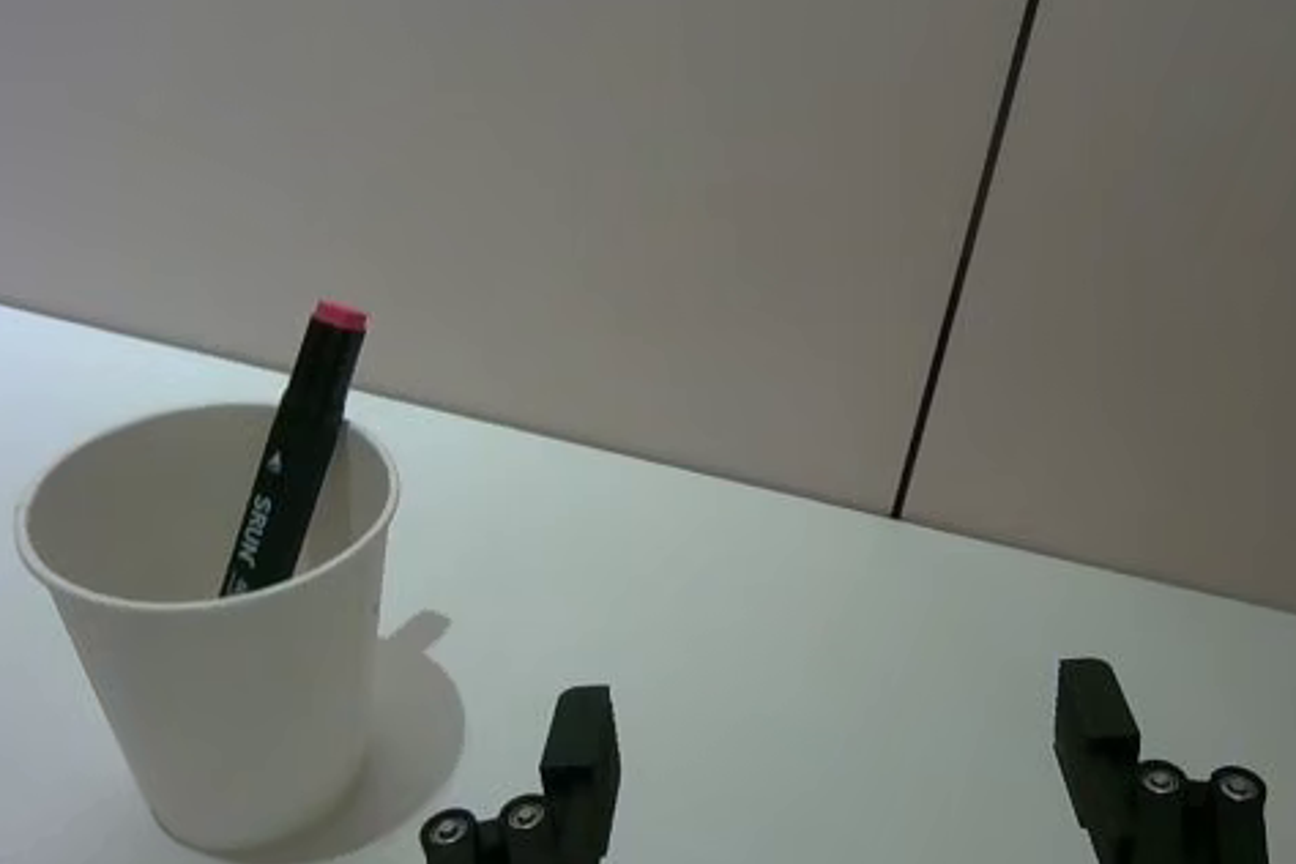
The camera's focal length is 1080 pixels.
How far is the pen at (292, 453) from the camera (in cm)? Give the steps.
True size ≈ 1.8 cm
Endpoints: (267, 445), (329, 465)
Apparent size = √((329 − 267)² + (465 − 445)²) = 65 px
Distance from the camera = focal length × true size / apparent size = 1080 × 1.8 / 65 = 29.9 cm
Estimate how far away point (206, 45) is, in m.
0.45
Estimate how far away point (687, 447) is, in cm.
51.9
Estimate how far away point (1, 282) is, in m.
0.53
